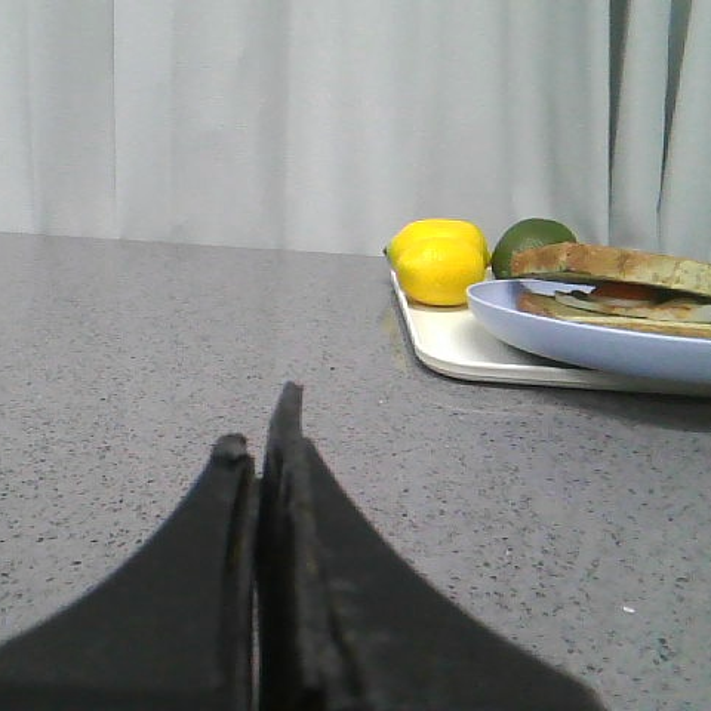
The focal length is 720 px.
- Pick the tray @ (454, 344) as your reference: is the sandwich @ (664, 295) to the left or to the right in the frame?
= right
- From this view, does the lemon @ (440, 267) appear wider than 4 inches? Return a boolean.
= false
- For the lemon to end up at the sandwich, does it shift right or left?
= right
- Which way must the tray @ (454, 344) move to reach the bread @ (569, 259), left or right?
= right
